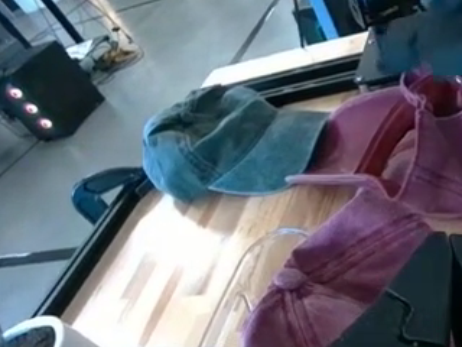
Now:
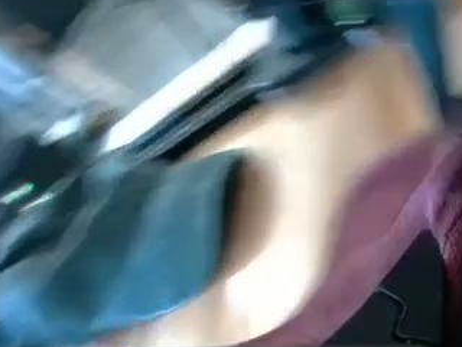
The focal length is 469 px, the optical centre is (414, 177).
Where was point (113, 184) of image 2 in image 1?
[243, 105]
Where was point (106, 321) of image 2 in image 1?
[214, 187]
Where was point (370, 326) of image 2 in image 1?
on the gripper
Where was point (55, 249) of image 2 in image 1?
[192, 132]
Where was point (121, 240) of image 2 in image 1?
[244, 141]
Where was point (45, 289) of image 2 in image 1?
[188, 153]
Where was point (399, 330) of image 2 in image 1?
on the gripper
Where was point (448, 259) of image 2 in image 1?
on the gripper
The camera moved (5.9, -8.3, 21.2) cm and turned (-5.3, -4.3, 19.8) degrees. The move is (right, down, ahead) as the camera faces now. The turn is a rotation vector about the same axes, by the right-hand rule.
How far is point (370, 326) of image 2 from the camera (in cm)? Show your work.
Match in image 1: it moves with the camera, so can't triangulate
Estimated depth: about 6.3 cm
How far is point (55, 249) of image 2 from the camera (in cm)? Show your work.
Match in image 1: (192, 132)
Lens distortion: too large to triangulate
Estimated depth: about 40.2 cm
